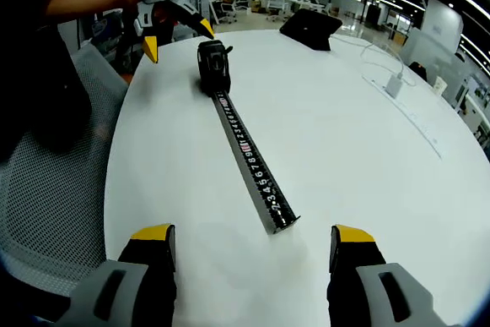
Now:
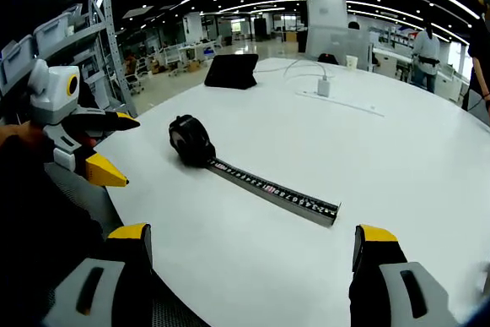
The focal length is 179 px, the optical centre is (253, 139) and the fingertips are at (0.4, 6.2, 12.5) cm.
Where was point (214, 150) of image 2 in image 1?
[229, 85]
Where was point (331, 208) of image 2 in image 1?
[286, 214]
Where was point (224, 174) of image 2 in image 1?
[220, 110]
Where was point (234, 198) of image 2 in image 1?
[210, 136]
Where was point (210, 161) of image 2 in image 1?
[219, 93]
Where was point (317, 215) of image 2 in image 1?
[265, 211]
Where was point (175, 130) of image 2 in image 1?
[200, 50]
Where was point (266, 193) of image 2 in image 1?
[239, 148]
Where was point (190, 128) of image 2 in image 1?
[210, 51]
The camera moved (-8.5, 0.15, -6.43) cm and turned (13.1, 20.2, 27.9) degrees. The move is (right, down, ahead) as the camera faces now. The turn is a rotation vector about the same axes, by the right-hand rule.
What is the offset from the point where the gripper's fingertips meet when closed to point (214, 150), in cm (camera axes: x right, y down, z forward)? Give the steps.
Match in image 1: (229, 85)
Lens distortion: small
Without the rotation = (229, 85) rotated by (-13.1, -20.2, -27.9) degrees = (147, 157)
Parallax in x = 147 - 214 = -67 px
Pixels from centre = 147 - 253 = -106 px
Depth = (focal length * move right - pixels from centre * move ahead) / parallax = (179 * (-8.5) - (-106) * (-6.43)) / (-67) = (-1521.5 - 681.58) / (-67) = -2203.08 / (-67) = 32.9 cm
Right of the camera: about -7.3 cm
Down from the camera: about 2.2 cm
Offset = (right, down, depth) - fingertips = (-7.3, 2.2, 32.9) - (0.4, 6.2, 12.5) = (-7.7, -4.0, 20.4) cm
Between the fingers? no
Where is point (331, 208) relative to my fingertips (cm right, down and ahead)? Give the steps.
Match in image 1: (286, 214)
Lens distortion: too large to triangulate
Depth: about 20.6 cm
Right of the camera: about 10.1 cm
Down from the camera: about 9.1 cm
Offset = (right, down, depth) - fingertips = (10.1, 9.1, 20.6) - (0.4, 6.2, 12.5) = (9.7, 2.9, 8.1) cm
Between the fingers? no
